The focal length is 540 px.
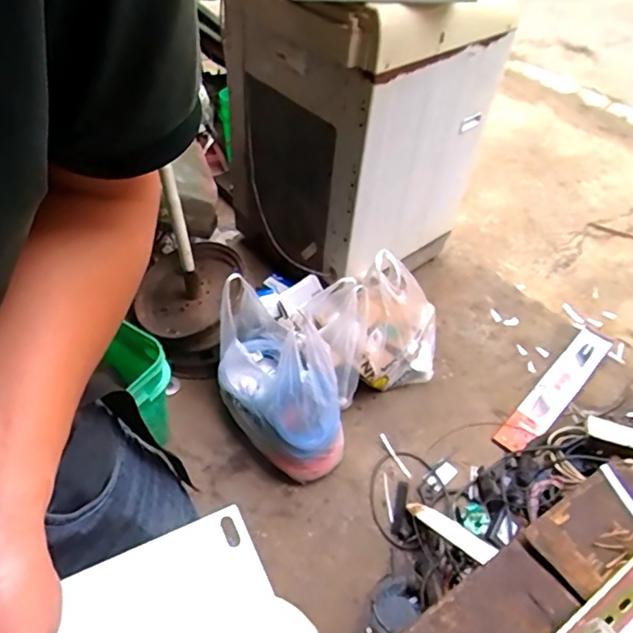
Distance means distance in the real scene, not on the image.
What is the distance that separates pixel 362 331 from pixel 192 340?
1.515ft

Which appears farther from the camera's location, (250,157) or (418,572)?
(250,157)

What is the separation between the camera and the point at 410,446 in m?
1.412

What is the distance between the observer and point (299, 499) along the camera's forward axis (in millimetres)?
1305

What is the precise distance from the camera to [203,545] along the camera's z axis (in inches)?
15.48

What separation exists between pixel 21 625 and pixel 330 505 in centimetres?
109.0

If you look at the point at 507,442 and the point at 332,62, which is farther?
the point at 507,442

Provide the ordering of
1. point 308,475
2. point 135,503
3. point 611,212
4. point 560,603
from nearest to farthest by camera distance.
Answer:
1. point 560,603
2. point 135,503
3. point 308,475
4. point 611,212

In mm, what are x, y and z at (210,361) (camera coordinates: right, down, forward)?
(-297, 126, 1523)

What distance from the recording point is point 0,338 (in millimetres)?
302

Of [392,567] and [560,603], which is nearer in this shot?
[560,603]

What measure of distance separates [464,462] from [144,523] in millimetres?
1028

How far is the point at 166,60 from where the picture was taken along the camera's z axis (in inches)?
10.46

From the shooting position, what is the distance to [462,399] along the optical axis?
1524 mm

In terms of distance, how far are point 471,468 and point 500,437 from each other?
0.127 meters

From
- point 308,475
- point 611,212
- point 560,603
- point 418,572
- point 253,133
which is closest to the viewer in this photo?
point 560,603

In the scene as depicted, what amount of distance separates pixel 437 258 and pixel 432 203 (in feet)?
1.145

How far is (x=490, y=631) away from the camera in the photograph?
37.5 cm

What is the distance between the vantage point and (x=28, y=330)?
1.010 ft

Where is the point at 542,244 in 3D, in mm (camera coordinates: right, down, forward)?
(932, -298, 2238)

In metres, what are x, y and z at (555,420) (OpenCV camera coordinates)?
(0.631, 0.276, 1.432)

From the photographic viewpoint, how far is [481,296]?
1796 millimetres

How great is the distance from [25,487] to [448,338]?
60.22 inches
